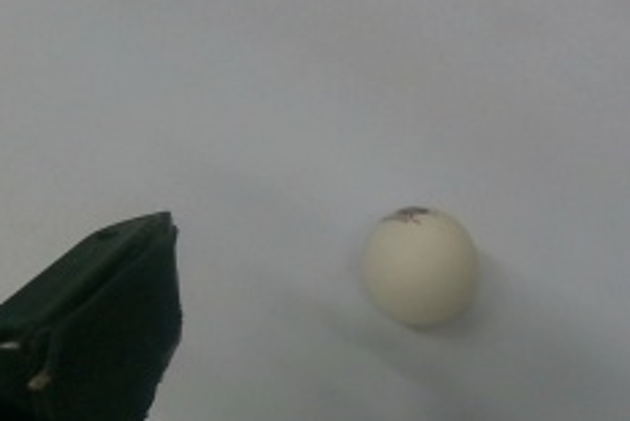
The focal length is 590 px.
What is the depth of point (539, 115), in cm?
27.4
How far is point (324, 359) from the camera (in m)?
0.21
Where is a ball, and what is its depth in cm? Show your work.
Position in the image: (416, 267)
Opposite edges: (359, 267), (479, 267)
Size in the image = 479 - 359 = 120 px
Real size ≈ 3.9 cm
Depth = focal length × real size / size in the image = 590 × 3.9 / 120 = 19.2 cm
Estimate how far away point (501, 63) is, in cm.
29.2
